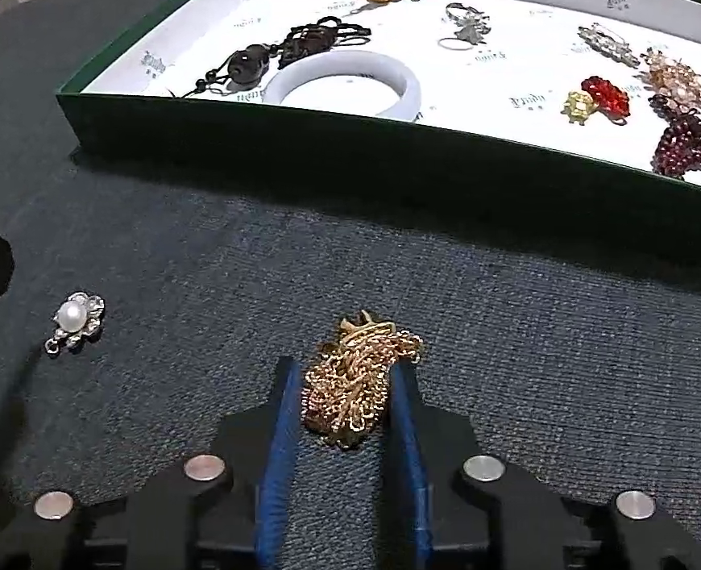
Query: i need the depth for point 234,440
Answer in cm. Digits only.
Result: 9.0
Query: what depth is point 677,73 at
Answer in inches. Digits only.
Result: 7.9
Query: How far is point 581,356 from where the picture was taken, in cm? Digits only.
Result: 13.3
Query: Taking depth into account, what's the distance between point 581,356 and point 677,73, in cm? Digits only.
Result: 17.8
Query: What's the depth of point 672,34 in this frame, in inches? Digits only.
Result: 9.6
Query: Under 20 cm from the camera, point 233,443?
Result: yes
